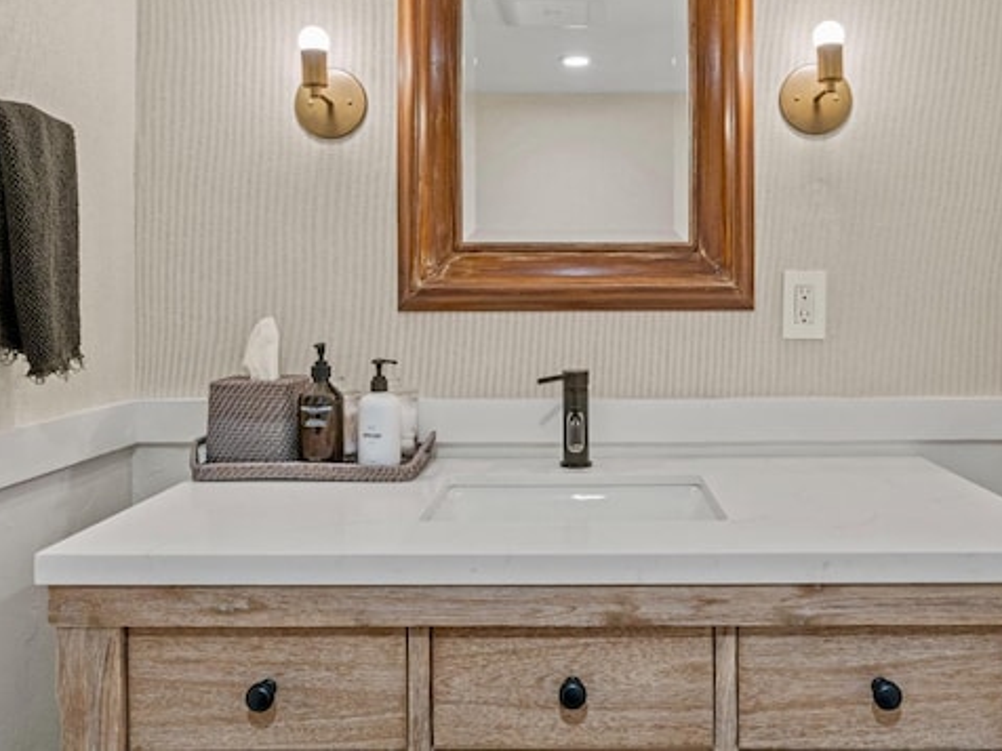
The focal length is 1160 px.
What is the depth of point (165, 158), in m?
1.906
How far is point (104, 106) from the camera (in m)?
1.802
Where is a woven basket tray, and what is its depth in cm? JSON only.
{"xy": [308, 468], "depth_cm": 170.1}
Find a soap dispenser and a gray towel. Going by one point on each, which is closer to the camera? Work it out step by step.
Soap dispenser: at (321, 413), depth ≈ 172.8 cm
Gray towel: at (19, 236), depth ≈ 146.6 cm
Comparison: 146.6 < 172.8
Answer: gray towel
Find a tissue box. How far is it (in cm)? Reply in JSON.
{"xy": [253, 419], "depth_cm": 172.5}
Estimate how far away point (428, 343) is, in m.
1.912
